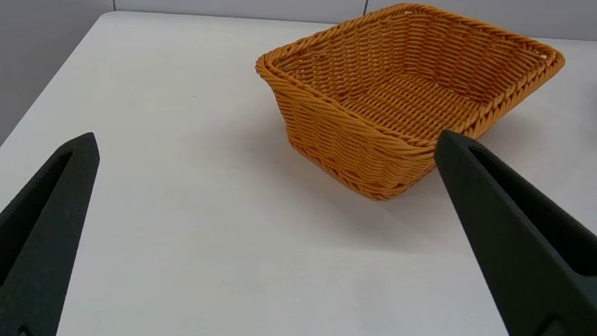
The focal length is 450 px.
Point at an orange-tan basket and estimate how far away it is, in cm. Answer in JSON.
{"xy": [408, 96], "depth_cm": 53.7}
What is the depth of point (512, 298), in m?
0.09
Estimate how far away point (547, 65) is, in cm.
43.2
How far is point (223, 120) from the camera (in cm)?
49.0
